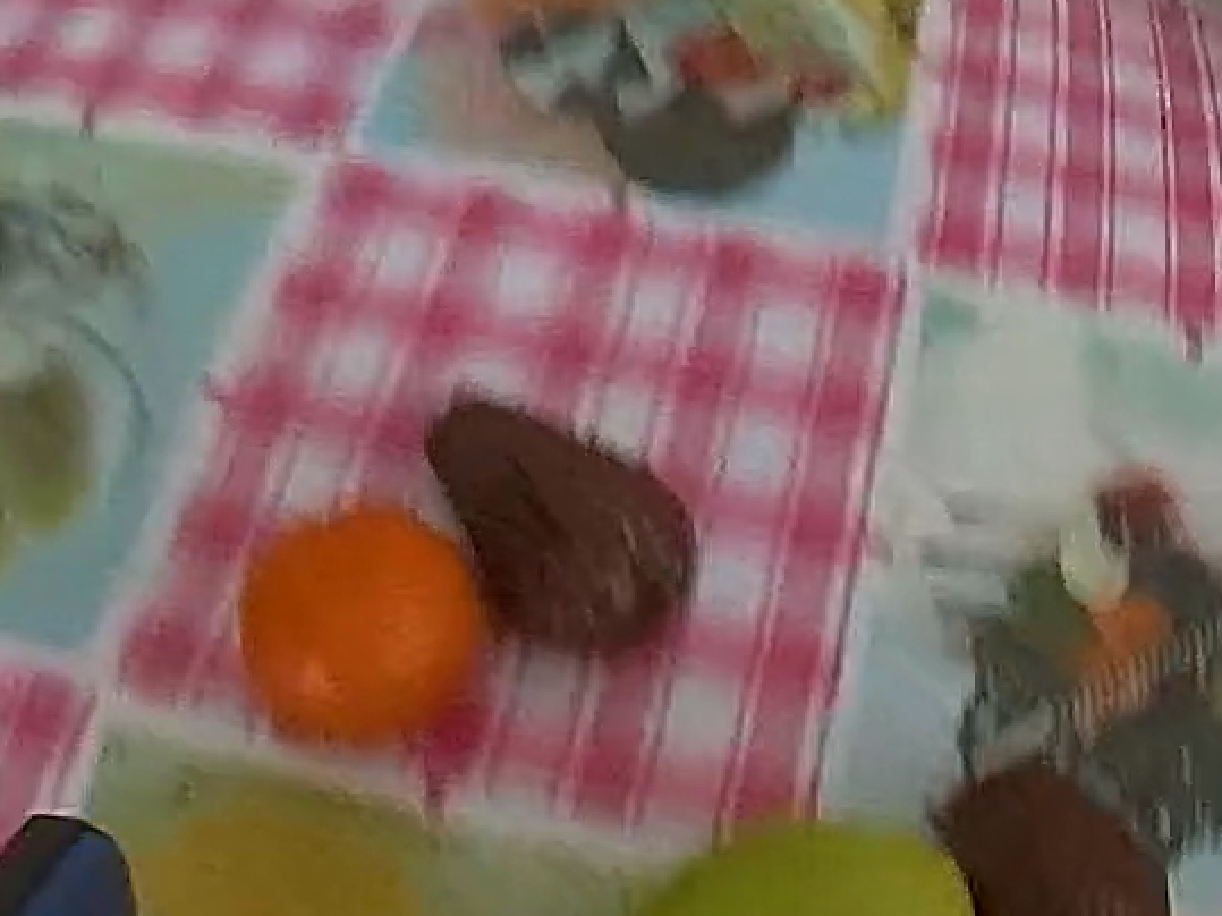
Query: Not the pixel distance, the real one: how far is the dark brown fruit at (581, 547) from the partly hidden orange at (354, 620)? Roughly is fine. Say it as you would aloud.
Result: four centimetres
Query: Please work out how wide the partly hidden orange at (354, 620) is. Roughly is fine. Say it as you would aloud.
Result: four centimetres
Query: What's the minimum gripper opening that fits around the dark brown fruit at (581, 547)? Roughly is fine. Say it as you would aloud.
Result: five centimetres
